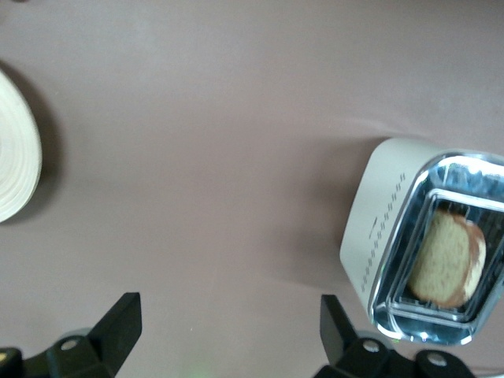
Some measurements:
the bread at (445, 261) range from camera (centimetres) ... 34
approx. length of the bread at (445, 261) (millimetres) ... 105
